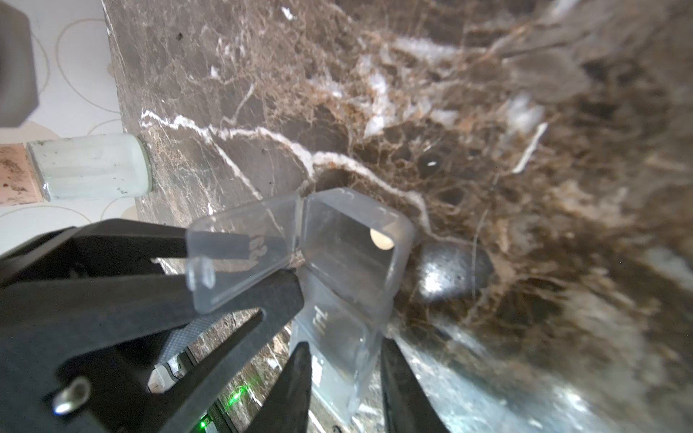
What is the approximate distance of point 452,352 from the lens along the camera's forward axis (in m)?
0.089

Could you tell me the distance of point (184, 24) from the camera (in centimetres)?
15.4

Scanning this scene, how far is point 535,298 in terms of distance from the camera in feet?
0.227

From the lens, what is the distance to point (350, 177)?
0.100 meters

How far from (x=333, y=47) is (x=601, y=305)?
0.362 ft

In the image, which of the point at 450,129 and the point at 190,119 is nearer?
the point at 450,129

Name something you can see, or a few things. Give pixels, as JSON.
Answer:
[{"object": "clear weekly pillbox", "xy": [348, 262]}]

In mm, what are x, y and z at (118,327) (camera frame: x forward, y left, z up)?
(64, 60, -28)

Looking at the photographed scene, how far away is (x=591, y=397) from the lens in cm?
6.6

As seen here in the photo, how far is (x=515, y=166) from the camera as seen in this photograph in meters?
0.065

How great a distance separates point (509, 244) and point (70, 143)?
0.349 m

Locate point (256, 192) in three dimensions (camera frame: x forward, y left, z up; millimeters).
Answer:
(145, 53, 13)

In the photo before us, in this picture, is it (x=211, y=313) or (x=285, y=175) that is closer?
(x=211, y=313)

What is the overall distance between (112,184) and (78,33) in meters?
0.197

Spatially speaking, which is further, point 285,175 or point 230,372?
point 285,175

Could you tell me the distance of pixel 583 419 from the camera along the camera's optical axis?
69mm

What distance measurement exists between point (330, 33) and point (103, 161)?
0.274m

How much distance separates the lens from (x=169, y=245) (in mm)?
105
